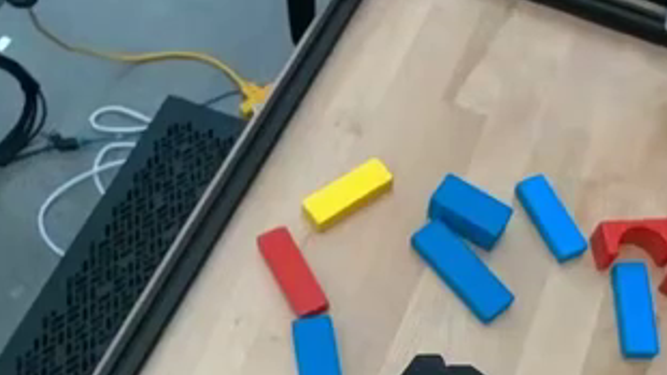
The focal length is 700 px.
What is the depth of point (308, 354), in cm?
50.8
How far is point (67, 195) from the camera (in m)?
1.525
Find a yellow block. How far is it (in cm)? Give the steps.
Pixel: (364, 184)
Opposite edges: (308, 217), (386, 170)
Size in the image = sqrt((386 - 308)^2 + (217 - 170)^2) = 91 px
Real size: about 7.6 cm
Depth = focal length * real size / size in the image = 700 * 7.6 / 91 = 58.5 cm
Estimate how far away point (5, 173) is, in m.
1.541
